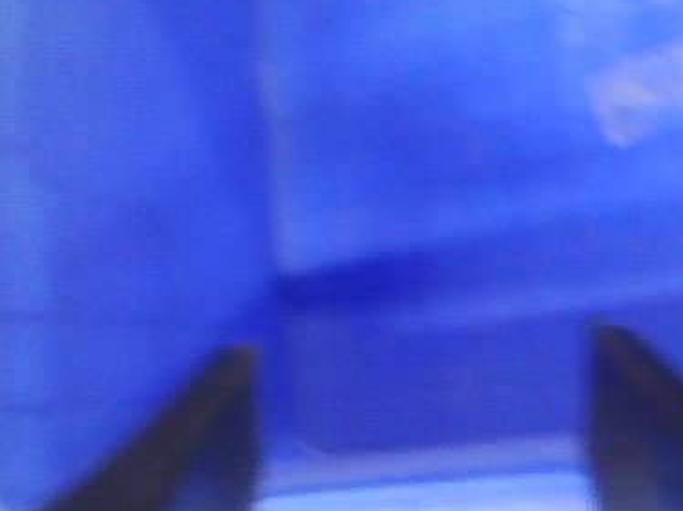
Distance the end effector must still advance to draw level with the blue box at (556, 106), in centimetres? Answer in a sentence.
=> Moving straight along its axis, the tool tip reaches the level of the blue box at (556, 106) after 25.5 cm.
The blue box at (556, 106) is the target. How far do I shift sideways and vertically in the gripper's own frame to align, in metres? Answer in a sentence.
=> To center the blue box at (556, 106) on the tool axis, the gripper moves 0.058 m right and 0.039 m down.
